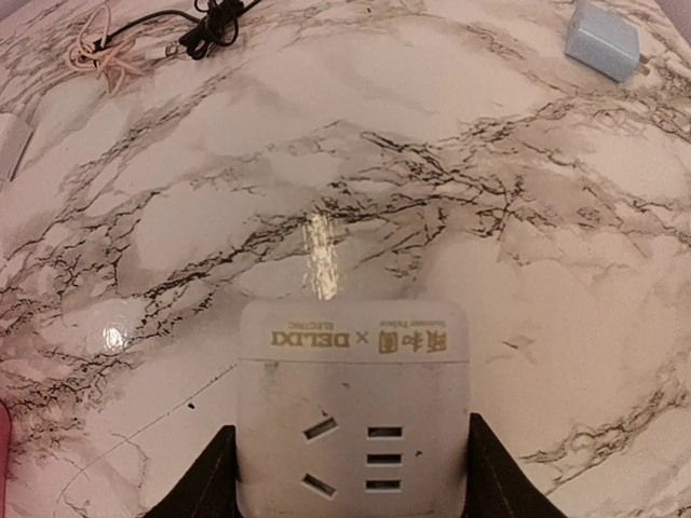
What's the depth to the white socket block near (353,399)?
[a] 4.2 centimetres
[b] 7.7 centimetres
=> b
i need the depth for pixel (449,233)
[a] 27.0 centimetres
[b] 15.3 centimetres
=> b
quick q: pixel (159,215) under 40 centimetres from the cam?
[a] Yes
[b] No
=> a
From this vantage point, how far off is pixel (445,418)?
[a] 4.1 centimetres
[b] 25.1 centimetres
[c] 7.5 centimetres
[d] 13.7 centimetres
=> c
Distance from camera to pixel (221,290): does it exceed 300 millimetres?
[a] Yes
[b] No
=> b
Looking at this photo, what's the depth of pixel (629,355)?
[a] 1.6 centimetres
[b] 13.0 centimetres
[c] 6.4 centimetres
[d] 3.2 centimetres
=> b
